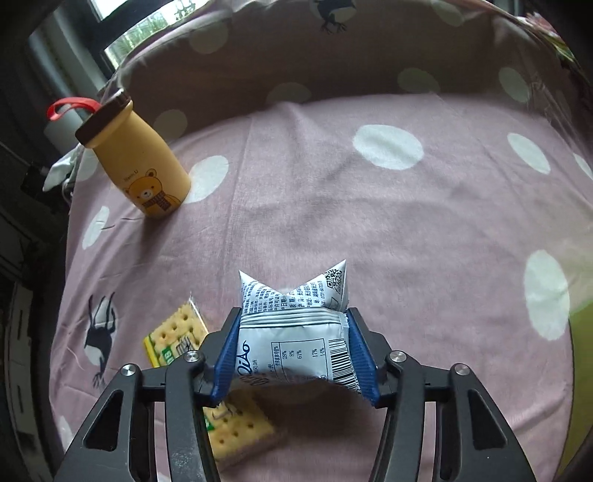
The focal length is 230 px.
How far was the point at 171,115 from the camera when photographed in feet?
0.94

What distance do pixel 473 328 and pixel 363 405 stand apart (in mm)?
80

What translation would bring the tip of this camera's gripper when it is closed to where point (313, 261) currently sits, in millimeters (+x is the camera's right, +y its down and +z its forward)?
(11, -31, 17)

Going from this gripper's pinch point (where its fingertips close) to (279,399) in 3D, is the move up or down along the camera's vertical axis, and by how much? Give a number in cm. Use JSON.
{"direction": "down", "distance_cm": 4.7}

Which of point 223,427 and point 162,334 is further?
point 162,334

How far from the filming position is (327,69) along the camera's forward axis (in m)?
0.25

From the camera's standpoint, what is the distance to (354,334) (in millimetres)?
90

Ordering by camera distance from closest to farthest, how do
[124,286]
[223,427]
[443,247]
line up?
[223,427] < [443,247] < [124,286]

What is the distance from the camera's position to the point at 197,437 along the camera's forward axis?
4.1 cm

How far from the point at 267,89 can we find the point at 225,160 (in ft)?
0.53

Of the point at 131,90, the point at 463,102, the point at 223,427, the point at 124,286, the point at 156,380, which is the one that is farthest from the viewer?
the point at 131,90

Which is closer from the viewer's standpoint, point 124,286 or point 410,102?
point 124,286

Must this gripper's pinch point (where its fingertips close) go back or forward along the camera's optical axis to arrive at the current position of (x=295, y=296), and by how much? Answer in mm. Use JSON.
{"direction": "back", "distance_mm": 30}

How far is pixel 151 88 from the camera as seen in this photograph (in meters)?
0.26

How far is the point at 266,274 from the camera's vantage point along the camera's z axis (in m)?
0.15

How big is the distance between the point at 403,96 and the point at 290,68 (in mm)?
165

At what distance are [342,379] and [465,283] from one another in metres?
0.10

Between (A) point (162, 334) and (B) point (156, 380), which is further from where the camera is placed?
(A) point (162, 334)

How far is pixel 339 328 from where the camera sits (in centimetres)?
9.3

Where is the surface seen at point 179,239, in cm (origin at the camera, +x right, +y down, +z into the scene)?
(-10.2, -1.3, 18.6)

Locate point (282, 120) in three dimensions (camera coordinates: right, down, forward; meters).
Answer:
(-0.013, -0.152, 0.230)

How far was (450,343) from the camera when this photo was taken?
0.336 feet

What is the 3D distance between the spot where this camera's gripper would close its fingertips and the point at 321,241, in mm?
52

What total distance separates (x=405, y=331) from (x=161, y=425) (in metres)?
0.18

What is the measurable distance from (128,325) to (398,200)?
24.4 cm

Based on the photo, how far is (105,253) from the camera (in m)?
0.20

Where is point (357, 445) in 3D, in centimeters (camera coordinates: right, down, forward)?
(3.4, 10.5, 9.0)
